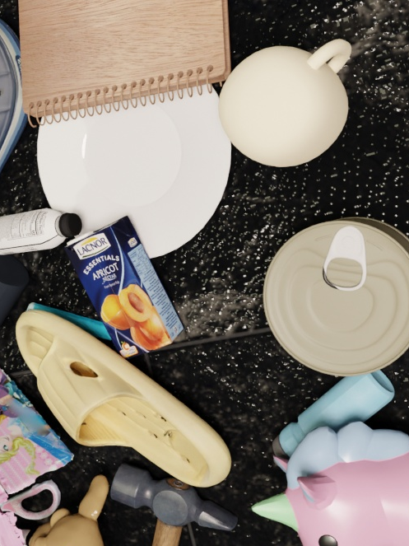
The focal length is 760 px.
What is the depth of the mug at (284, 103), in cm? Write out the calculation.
Edges: (218, 103), (348, 103)
True size ≈ 10.8 cm
Apparent size = 348 − 218 = 130 px
Depth = focal length × true size ÷ apparent size = 760 × 10.8 ÷ 130 = 63.1 cm
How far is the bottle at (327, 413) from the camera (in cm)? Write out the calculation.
Edges: (275, 456), (384, 374)
True size ≈ 12.4 cm
Apparent size = √((384 − 275)² + (456 − 374)²) = 136 px
Depth = focal length × true size ÷ apparent size = 760 × 12.4 ÷ 136 = 69.3 cm
